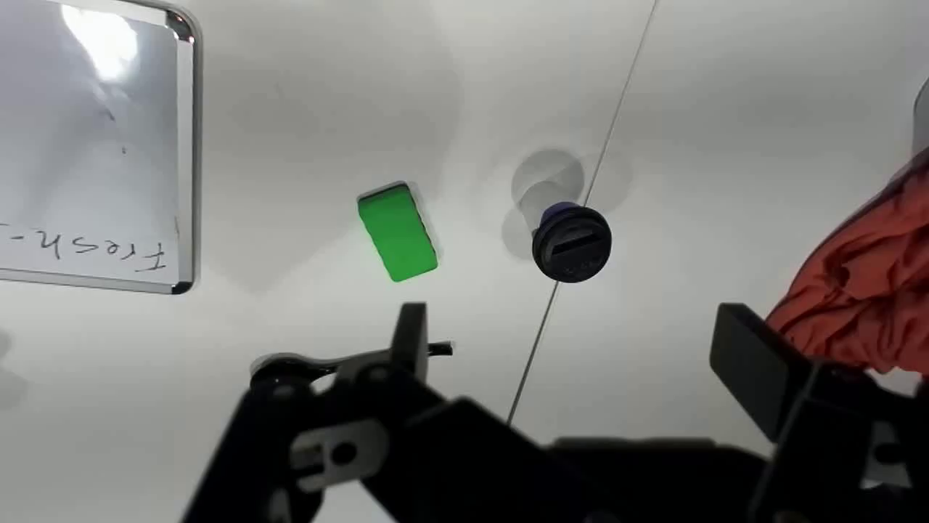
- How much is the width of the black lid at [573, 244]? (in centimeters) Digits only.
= 7.9
